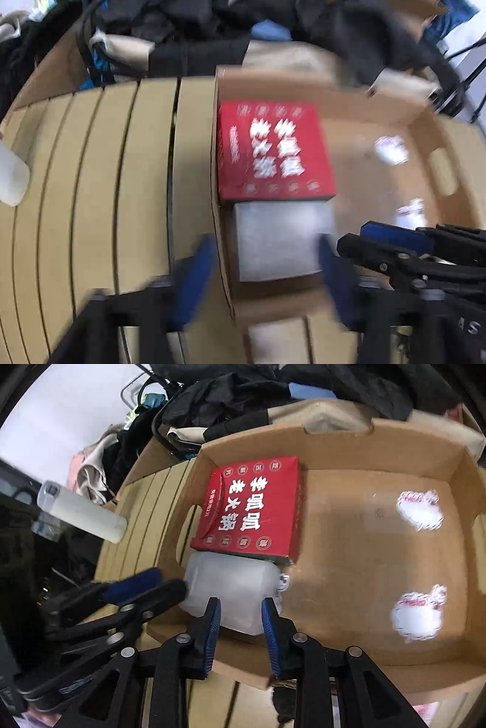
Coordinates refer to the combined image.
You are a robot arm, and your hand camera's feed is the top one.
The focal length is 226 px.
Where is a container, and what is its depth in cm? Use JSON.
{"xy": [281, 241], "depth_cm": 16.6}
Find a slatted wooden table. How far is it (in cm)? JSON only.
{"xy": [83, 185], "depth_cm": 18.7}
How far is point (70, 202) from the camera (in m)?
0.176
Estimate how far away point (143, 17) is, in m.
0.276
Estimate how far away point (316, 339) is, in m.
0.174
